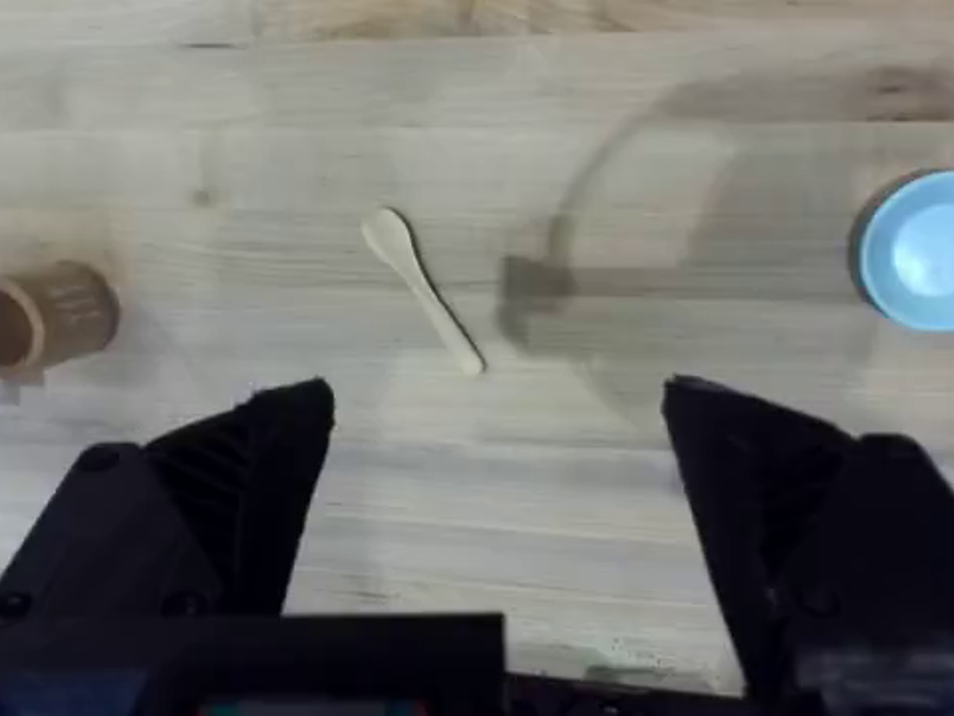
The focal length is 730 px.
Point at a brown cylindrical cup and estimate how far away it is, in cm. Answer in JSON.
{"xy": [36, 317], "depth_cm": 40.1}
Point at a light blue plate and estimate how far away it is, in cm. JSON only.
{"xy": [951, 229], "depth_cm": 36.3}
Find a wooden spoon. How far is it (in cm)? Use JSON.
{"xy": [386, 229], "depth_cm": 41.2}
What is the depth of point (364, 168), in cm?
41.0
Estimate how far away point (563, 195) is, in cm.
39.6
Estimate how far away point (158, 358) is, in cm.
45.8
